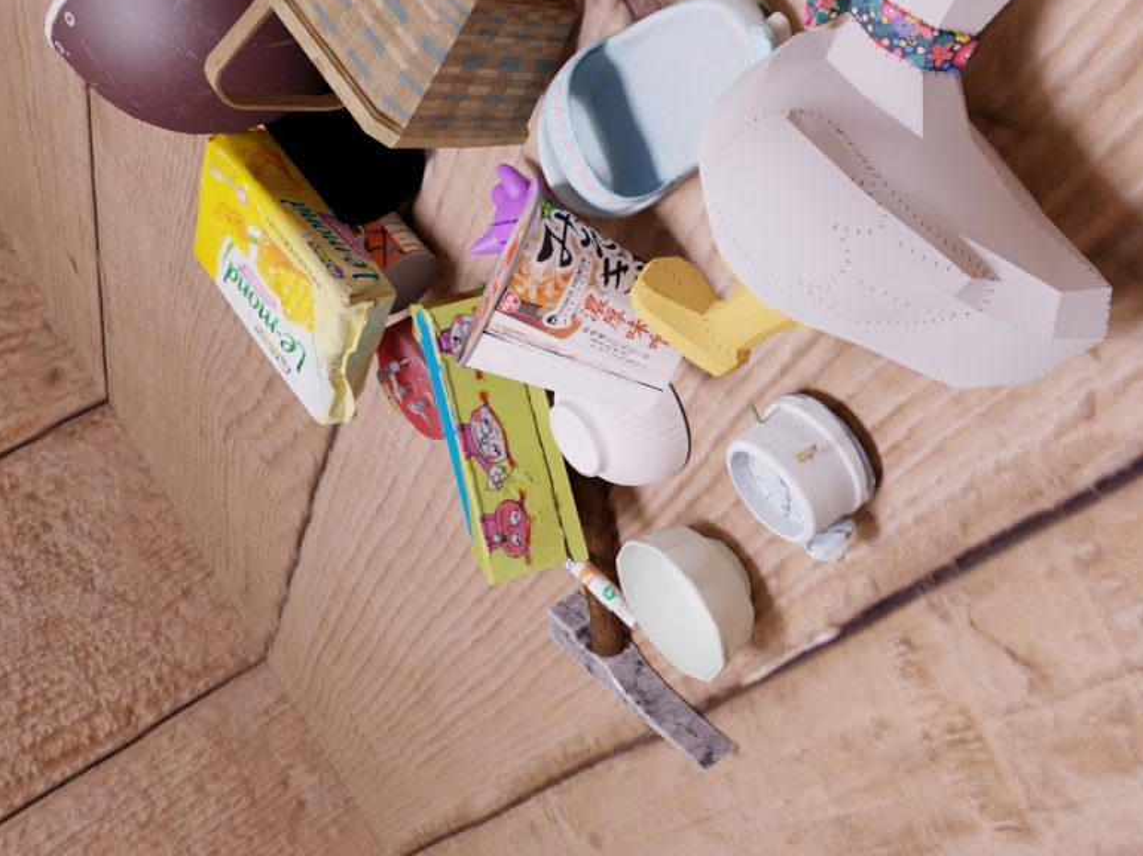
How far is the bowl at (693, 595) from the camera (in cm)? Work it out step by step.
Opposite edges: (686, 526), (687, 676)
Physical size across the view ≈ 11.1 cm
Apparent size = √((687 - 686)² + (676 - 526)²) = 150 px
Focal length ≈ 1360 px
Depth = focal length · physical size / apparent size = 1360 · 11.1 / 150 = 100.6 cm
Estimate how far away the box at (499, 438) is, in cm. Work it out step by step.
Opposite edges: (463, 293), (536, 572)
Physical size across the view ≈ 22.5 cm
Apparent size = √((536 - 463)² + (572 - 293)²) = 288 px
Depth = focal length · physical size / apparent size = 1360 · 22.5 / 288 = 106.2 cm
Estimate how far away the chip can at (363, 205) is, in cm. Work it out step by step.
Opposite edges: (290, 113), (419, 300)
Physical size across the view ≈ 20.2 cm
Apparent size = √((419 - 290)² + (300 - 113)²) = 227 px
Depth = focal length · physical size / apparent size = 1360 · 20.2 / 227 = 121.0 cm
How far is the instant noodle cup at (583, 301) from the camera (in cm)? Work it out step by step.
Opposite edges: (491, 275), (681, 361)
Physical size across the view ≈ 13.3 cm
Apparent size = √((681 - 491)² + (361 - 275)²) = 209 px
Depth = focal length · physical size / apparent size = 1360 · 13.3 / 209 = 86.5 cm
